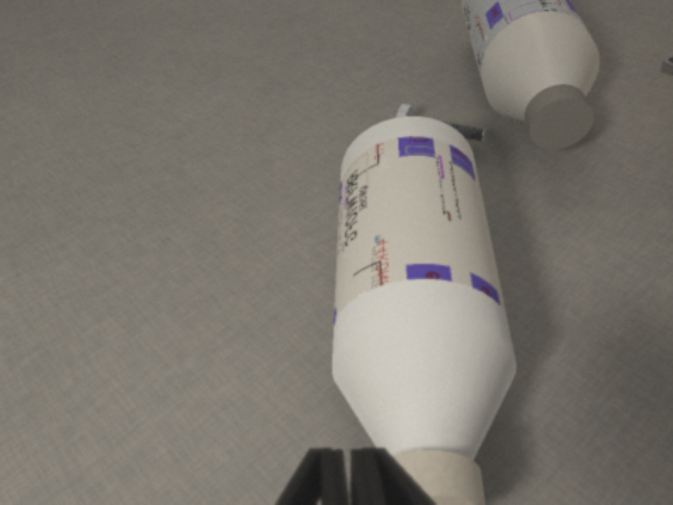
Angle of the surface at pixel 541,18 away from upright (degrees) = 83
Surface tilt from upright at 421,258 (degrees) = 89
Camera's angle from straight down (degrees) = 44
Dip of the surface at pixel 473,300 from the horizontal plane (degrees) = 30
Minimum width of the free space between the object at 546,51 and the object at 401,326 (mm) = 49
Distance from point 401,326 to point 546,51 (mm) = 200
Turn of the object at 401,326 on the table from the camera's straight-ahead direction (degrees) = 4
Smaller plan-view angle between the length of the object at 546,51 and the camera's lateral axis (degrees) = 89
